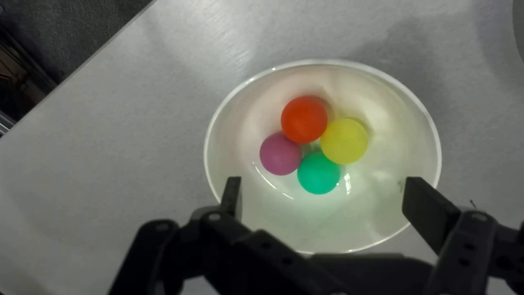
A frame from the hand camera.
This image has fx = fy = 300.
Is the yellow ball narrow enough to fit in a gripper that opens to 9 cm?
1: Yes
2: No
=> 1
Does the bowl located at (x=360, y=217) have to move left or right to be centred horizontally in the picture?
1: right
2: left
=> 2
Vertically in the frame, which direction is the yellow ball from the bowl located at (x=360, y=217): down or up?
1: up
2: down
=> 1
what sideways direction should the yellow ball move in to be centred in the image horizontally?
1: left
2: right
=> 1
